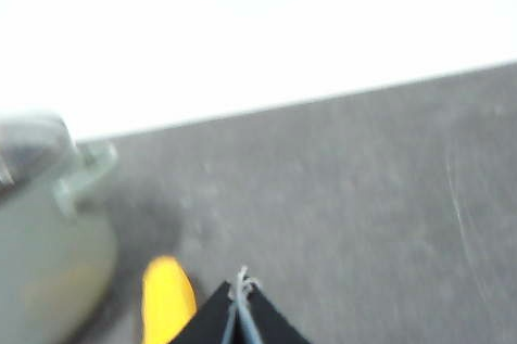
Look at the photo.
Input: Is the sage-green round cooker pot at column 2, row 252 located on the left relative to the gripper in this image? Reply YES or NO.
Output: YES
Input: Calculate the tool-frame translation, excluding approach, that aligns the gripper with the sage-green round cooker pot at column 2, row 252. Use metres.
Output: left 0.150 m and down 0.072 m
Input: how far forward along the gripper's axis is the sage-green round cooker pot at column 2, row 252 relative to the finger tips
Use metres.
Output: 0.161 m
